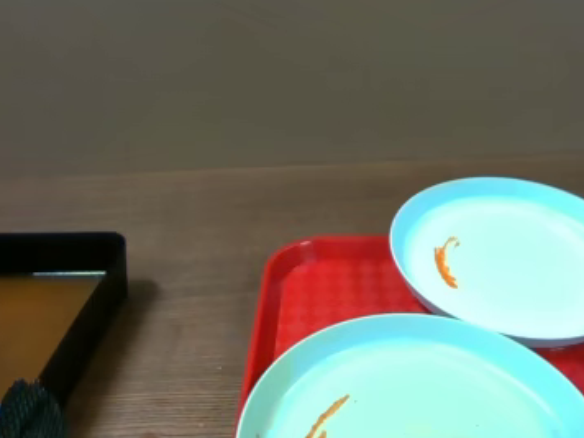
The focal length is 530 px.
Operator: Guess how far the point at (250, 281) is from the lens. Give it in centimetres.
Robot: Roughly 42.3 cm
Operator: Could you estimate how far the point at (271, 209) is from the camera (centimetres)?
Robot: Roughly 52.8 cm
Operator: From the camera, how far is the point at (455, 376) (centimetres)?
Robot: Roughly 31.3 cm
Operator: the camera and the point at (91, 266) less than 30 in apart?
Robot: Yes
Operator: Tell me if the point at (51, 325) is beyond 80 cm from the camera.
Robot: No
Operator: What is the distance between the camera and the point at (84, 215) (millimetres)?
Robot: Roughly 541 mm
